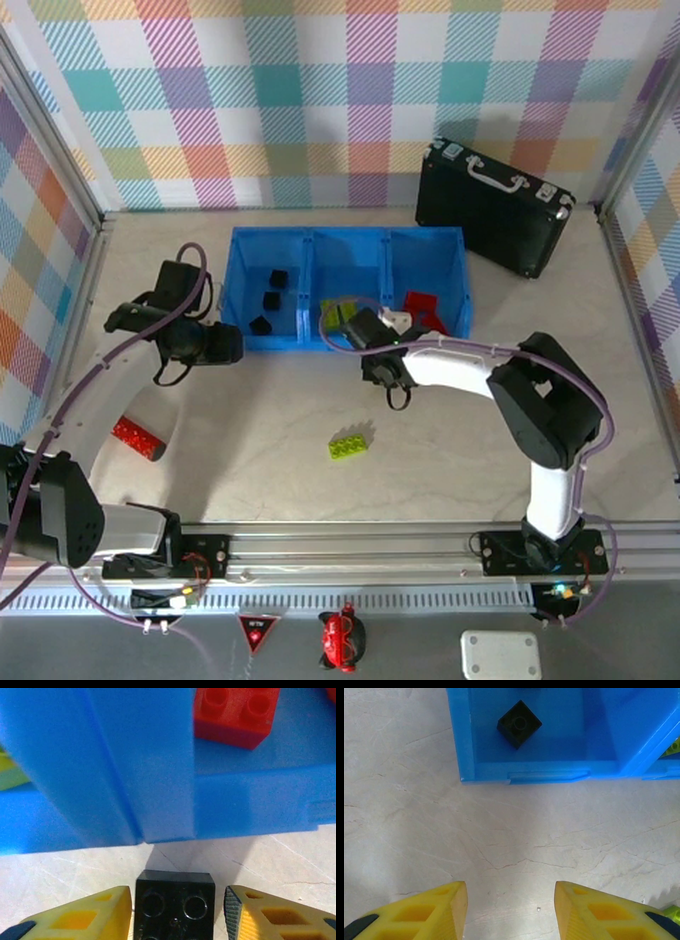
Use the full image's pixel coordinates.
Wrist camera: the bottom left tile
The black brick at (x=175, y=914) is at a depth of 8.5 cm.
